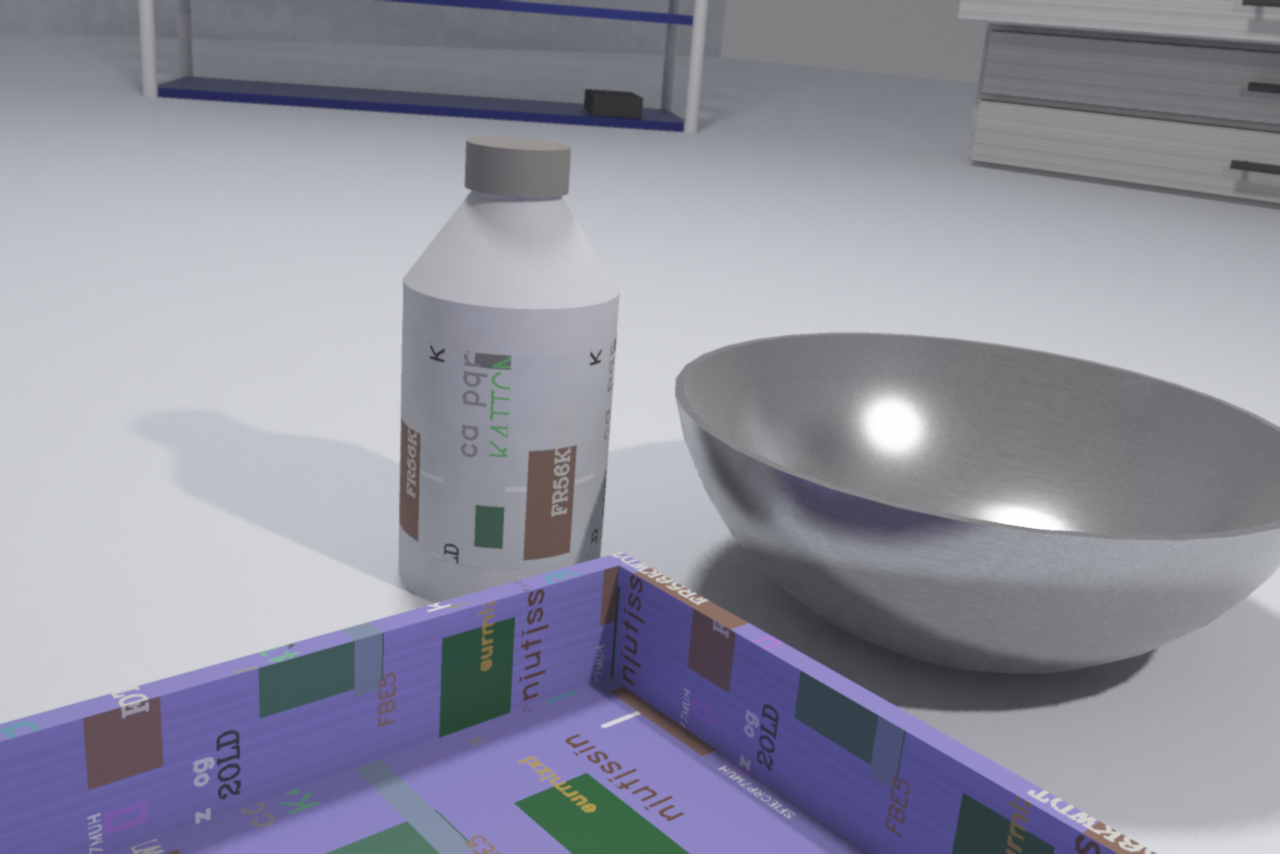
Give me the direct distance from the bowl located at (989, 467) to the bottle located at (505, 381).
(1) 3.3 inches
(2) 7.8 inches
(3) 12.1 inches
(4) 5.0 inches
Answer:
2
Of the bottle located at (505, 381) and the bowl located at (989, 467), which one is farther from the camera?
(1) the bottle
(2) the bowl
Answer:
2
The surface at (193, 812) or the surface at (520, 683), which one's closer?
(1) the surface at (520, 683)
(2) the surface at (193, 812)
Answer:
2
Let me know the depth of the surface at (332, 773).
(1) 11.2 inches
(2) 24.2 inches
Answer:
1
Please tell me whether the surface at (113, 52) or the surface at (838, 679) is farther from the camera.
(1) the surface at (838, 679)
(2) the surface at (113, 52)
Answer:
2
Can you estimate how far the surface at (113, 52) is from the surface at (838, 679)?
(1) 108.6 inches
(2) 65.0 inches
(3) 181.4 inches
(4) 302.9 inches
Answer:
1
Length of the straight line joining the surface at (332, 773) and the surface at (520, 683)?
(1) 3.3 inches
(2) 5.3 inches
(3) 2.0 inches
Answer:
3
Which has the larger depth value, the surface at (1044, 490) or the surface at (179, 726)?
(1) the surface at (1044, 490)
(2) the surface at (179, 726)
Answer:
1
